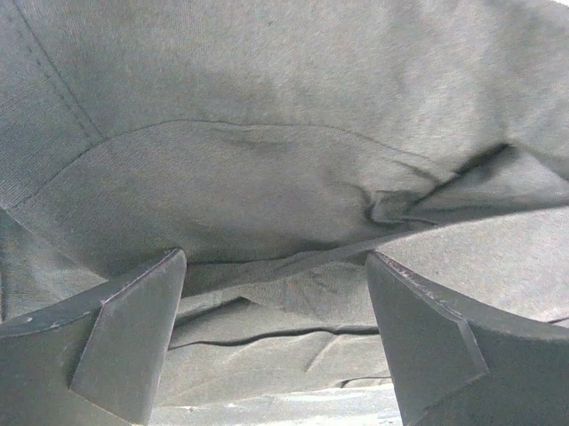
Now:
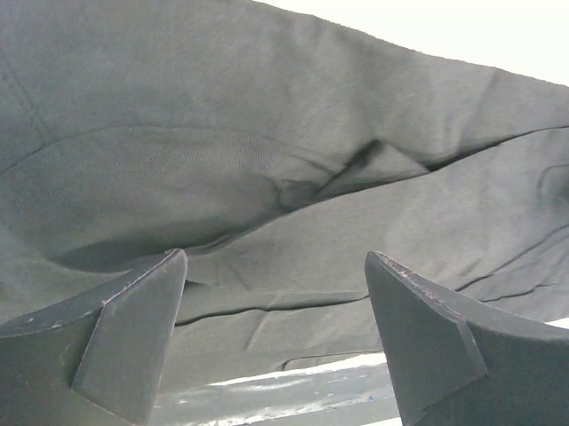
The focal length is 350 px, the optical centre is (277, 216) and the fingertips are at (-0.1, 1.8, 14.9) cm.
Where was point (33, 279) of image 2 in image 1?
[78, 289]
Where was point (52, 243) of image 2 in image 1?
[106, 256]
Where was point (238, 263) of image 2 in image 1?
[311, 287]
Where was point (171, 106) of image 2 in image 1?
[248, 96]
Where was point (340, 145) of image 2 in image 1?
[455, 148]
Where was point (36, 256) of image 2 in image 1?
[84, 269]
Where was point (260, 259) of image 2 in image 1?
[340, 285]
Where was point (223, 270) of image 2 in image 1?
[292, 293]
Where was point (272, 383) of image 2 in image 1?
[327, 395]
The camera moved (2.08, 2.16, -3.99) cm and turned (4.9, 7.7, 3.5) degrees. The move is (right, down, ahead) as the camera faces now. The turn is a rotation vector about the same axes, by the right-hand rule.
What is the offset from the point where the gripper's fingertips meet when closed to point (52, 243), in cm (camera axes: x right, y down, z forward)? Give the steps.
Match in image 1: (106, 256)
Lens distortion: small
Corrected for the turn = (106, 256) rotated by (-4.9, -7.7, -3.5) degrees = (44, 304)
Disparity in y = 304 - 243 = 61 px
Pixels from centre = 304 - 216 = 88 px
Depth = (focal length * move down - pixels from centre * move ahead) / disparity = (350 * 2.16 - 88 * (-3.99)) / 61 = (756 - (-351.12)) / 61 = 1107.12 / 61 = 18.1 cm
Right of the camera = (x - centre x) * depth / focal length = (52 - 277) * 18.1 / 350 = -11.6 cm
Down from the camera = (y - centre y) * depth / focal length = (243 - 216) * 18.1 / 350 = 1.4 cm
From the fingertips = (right, down, depth) - fingertips = (-11.6, 1.4, 18.1) - (-0.1, 1.8, 14.9) = (-11.5, -0.4, 3.2) cm
Between the fingers? no
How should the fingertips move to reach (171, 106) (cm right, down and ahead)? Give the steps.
Match in image 1: (248, 96)
Lens distortion: small
Corrected for the turn = (248, 96) rotated by (-4.9, -7.7, -3.5) degrees = (195, 130)
Disparity in x = 195 - 171 = 24 px
Pixels from centre = 195 - 277 = -82 px
Depth = (focal length * move right - pixels from centre * move ahead) / disparity = (350 * 2.08 - (-82) * (-3.99)) / 24 = (728 - 327.18) / 24 = 400.82 / 24 = 16.7 cm
Right of the camera = (x - centre x) * depth / focal length = (171 - 277) * 16.7 / 350 = -5.1 cm
Down from the camera = (y - centre y) * depth / focal length = (106 - 216) * 16.7 / 350 = -5.2 cm
From the fingertips = (right, down, depth) - fingertips = (-5.1, -5.2, 16.7) - (-0.1, 1.8, 14.9) = (-5.0, -7.0, 1.8) cm
Between the fingers? no
